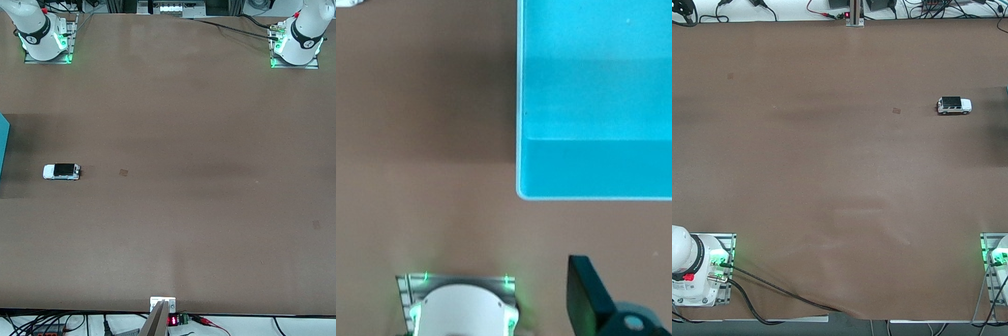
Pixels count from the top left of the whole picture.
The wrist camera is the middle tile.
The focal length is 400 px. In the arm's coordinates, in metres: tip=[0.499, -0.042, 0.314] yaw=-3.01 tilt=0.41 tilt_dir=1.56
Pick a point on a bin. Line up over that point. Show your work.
Bin: at (521, 25)
Where the gripper would land: (484, 31)
Error right in the image ≈ 0.034 m
Error up in the image ≈ 0.038 m
Image right, in the arm's axes = (cos(yaw), sin(yaw)) = (cos(-3.01), sin(-3.01)) = (-0.991, -0.131)
Image up, in the arm's axes = (-sin(yaw), cos(yaw)) = (0.131, -0.991)
Move = error right × image right + error up × image up = 0.034 × (-0.991, -0.131) + 0.038 × (0.131, -0.991) = (-0.029, -0.042) m
Target = tip + move = (0.499, -0.042) + (-0.029, -0.042) = (0.470, -0.084) m
Length of the move = √((-0.029)² + (-0.042)²) = 0.051 m
Lined up to begin with (within 0.02 m)? 0.051 ≥ 0.02, so no
